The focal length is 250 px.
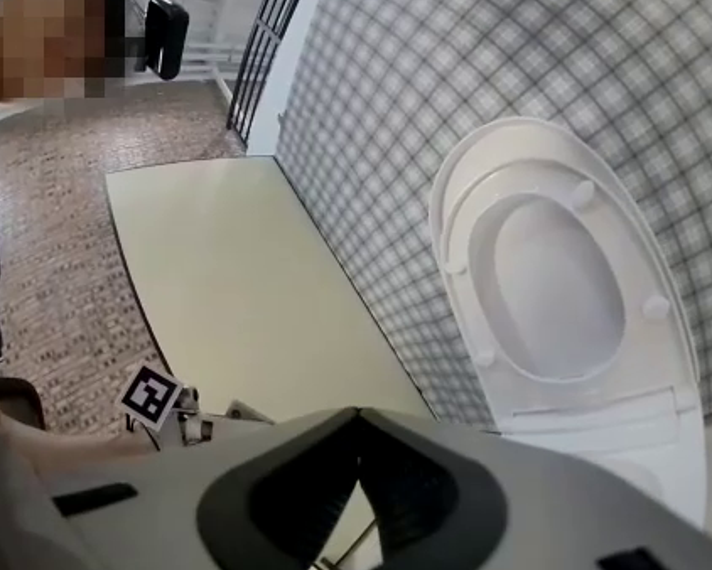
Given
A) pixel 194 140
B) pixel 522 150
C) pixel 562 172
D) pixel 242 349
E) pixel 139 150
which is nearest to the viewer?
pixel 562 172

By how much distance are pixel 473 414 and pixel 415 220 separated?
824 mm

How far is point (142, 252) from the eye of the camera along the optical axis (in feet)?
2.606

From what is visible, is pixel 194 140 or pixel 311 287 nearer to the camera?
pixel 311 287

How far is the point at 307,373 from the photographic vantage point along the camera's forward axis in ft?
3.222

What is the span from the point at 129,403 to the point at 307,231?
111.2 centimetres

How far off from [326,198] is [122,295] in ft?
7.554

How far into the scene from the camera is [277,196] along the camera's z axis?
1.242m

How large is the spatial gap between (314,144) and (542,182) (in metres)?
0.959

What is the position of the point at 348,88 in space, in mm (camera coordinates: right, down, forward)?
(-24, -666, 744)

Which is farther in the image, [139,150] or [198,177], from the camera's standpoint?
[139,150]

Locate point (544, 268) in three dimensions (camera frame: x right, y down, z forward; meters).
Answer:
(0.326, -0.029, 0.386)

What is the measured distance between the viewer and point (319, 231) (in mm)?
1297

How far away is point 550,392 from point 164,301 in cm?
112.1

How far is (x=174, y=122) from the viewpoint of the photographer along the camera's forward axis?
2.887 meters

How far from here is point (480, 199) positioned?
0.394 m

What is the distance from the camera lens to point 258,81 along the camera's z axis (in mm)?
2287

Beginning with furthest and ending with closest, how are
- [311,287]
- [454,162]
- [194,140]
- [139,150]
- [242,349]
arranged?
[194,140], [139,150], [311,287], [242,349], [454,162]

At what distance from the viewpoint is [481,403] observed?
885 mm

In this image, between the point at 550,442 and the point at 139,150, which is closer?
the point at 550,442

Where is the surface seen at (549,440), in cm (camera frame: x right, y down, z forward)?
(34.2, 27.3, 34.5)

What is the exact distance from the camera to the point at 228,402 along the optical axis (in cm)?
78.2

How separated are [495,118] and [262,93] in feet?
8.555
